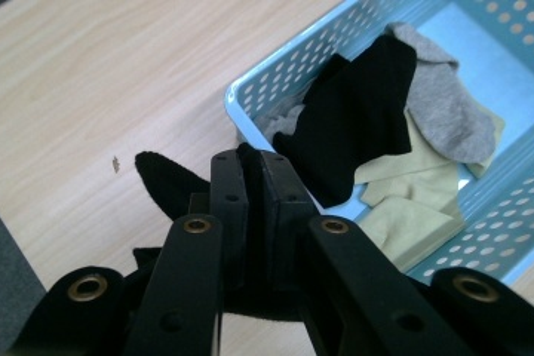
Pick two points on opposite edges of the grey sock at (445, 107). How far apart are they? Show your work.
True size ≈ 14.8 cm
Edge pixels: (395, 22), (477, 162)
Size in pixels = sqrt((477 - 395)^2 + (162 - 22)^2) = 162 px
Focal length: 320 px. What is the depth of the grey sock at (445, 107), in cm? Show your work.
Distance = focal length * true size / size in pixels = 320 * 14.8 / 162 = 29.2 cm
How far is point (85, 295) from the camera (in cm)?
5.9
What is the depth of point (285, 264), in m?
0.087
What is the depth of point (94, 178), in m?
0.297
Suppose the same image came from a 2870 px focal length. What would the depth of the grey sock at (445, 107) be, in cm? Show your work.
Distance = focal length * true size / size in pixels = 2870 * 14.8 / 162 = 262.2 cm
